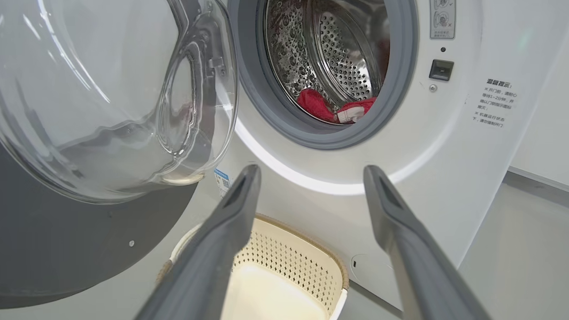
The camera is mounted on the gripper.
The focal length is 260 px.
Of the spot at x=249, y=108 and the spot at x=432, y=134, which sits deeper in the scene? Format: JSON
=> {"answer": "spot at x=249, y=108"}
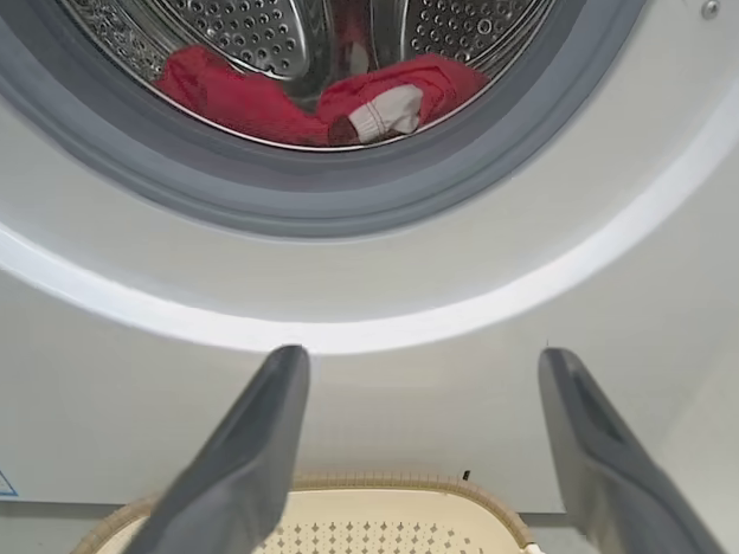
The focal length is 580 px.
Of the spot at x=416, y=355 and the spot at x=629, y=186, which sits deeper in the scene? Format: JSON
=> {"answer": "spot at x=416, y=355"}
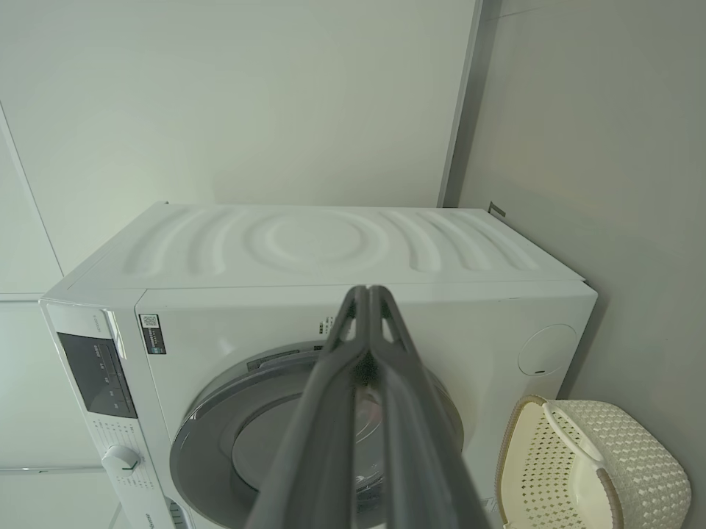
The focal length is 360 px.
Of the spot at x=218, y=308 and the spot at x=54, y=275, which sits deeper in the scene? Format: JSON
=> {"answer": "spot at x=54, y=275"}
